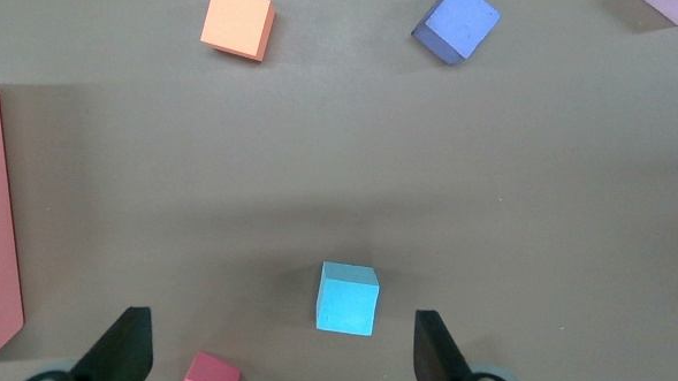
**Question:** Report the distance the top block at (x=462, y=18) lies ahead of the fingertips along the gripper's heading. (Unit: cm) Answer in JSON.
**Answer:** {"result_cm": 31.0}

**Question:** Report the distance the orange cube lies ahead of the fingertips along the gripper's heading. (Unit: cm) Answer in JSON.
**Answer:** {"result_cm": 30.3}

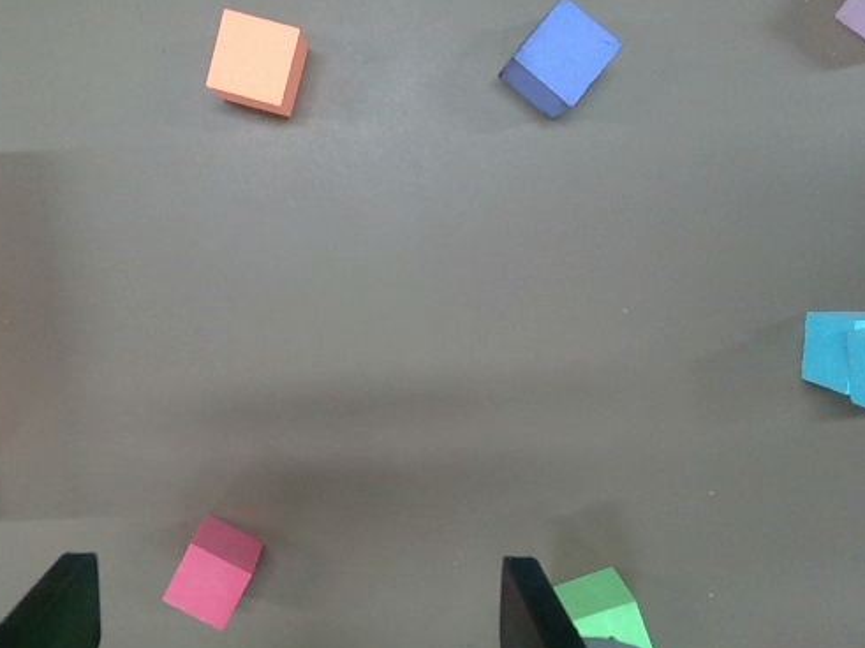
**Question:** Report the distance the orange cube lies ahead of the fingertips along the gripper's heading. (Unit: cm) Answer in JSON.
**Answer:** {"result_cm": 36.4}

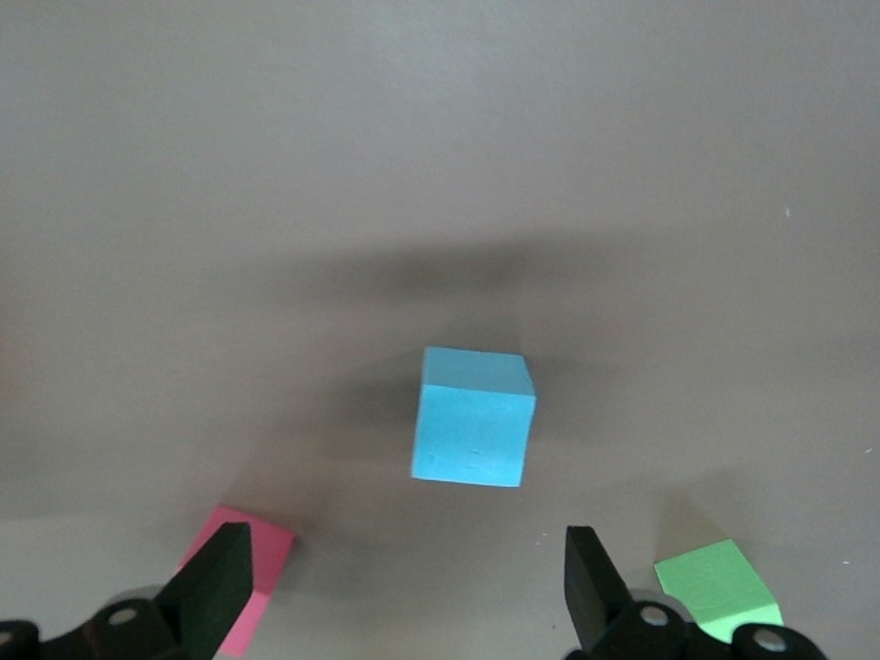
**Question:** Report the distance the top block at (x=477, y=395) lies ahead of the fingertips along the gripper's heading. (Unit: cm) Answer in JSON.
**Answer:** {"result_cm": 11.9}

